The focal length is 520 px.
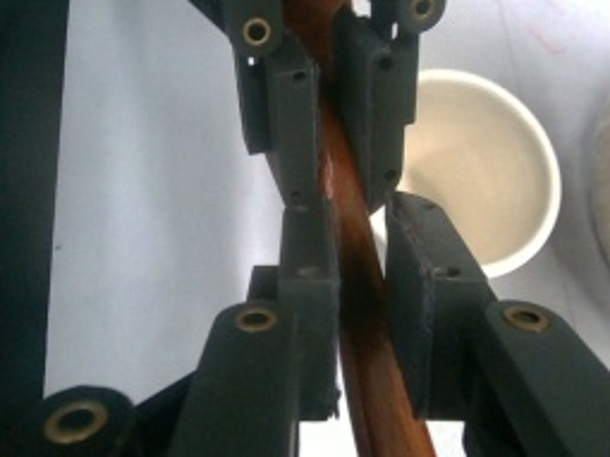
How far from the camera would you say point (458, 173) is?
188 mm

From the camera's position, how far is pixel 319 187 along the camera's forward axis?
10.1 cm

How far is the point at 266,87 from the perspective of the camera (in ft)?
0.35

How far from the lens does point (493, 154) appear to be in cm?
16.7

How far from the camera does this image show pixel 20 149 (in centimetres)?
27.4

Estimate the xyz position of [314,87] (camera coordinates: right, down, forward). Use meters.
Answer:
(0.002, -0.027, 0.099)

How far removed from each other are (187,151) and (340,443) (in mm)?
124

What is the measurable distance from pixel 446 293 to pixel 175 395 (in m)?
0.04

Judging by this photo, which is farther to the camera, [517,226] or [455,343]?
[517,226]

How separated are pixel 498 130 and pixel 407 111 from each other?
63 millimetres

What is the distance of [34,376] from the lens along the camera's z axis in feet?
0.82

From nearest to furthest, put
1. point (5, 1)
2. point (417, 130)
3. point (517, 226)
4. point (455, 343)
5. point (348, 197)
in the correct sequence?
point (455, 343)
point (348, 197)
point (517, 226)
point (417, 130)
point (5, 1)

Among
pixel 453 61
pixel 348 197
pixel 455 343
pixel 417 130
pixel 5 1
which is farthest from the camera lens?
pixel 5 1

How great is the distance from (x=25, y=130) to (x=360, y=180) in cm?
24.2

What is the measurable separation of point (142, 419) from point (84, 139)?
16.4 centimetres

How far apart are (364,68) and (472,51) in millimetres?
164

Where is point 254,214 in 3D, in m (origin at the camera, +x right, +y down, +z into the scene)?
(-0.020, -0.006, 0.205)

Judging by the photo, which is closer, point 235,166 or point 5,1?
point 235,166

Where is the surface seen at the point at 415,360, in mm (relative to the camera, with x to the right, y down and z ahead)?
(16, 19, 77)

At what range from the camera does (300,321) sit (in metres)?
0.07

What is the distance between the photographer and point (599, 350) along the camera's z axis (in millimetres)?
210

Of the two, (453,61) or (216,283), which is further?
(453,61)

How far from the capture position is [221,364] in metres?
0.06
